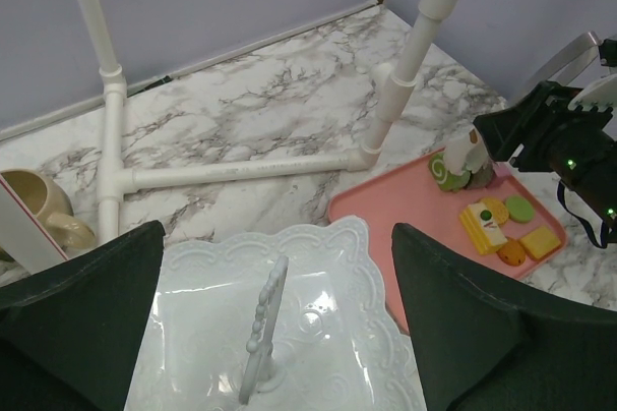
In the photo, does the beige mug appear to the left of the hand? yes
Along the tool's pointing axis, how far past the tip is the beige mug? Roughly is fine. 0.18 meters
